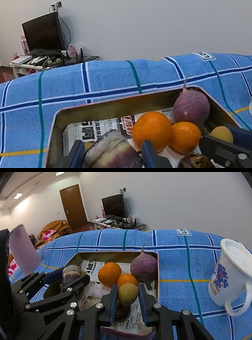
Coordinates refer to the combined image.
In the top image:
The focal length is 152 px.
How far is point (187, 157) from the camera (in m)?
0.13
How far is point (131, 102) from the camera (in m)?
0.20
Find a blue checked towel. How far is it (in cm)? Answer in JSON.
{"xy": [17, 109], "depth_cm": 21.9}
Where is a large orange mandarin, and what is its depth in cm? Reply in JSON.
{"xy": [151, 130], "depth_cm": 15.1}
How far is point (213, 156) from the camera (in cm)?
10.1
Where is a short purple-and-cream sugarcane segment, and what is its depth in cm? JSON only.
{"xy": [114, 159], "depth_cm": 9.5}
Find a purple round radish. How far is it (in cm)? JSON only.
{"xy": [190, 106], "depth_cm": 16.4}
